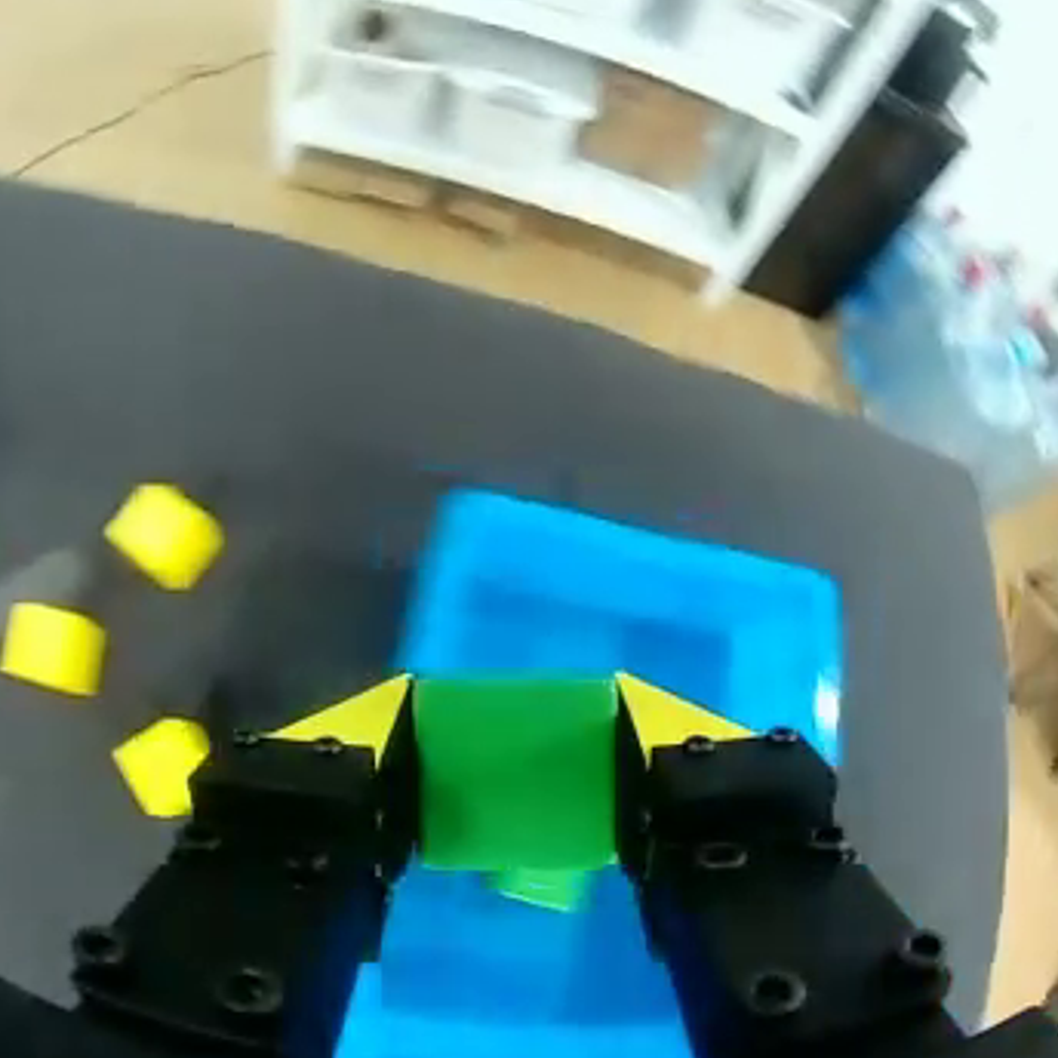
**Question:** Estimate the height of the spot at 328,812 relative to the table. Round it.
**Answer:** 20 centimeters

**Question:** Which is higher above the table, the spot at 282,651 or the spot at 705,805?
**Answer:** The spot at 705,805

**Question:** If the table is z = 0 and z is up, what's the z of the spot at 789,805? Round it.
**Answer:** 21 centimeters

